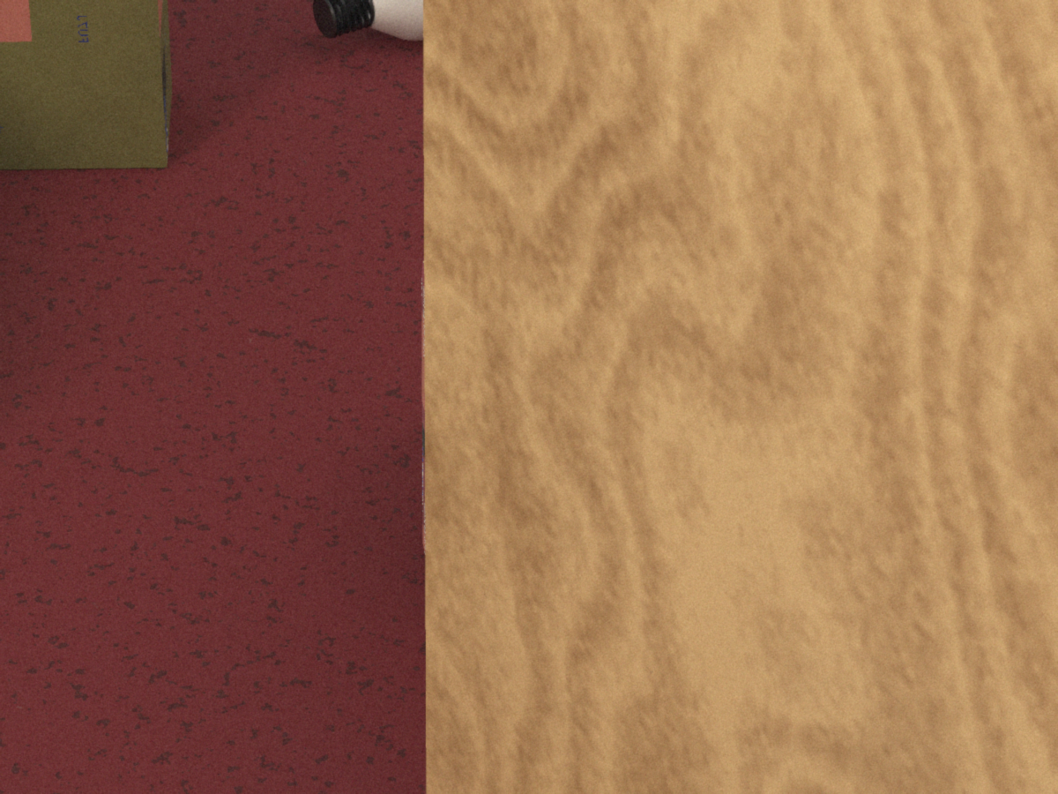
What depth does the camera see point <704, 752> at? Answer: 55.6 cm
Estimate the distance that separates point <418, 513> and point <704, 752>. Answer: 22.1 cm
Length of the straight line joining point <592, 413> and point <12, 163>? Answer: 35.3 cm
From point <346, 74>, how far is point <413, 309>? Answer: 10.5 cm
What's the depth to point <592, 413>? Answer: 55.1 cm
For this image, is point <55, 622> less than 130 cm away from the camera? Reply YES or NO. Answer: YES
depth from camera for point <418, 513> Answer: 76.9 cm
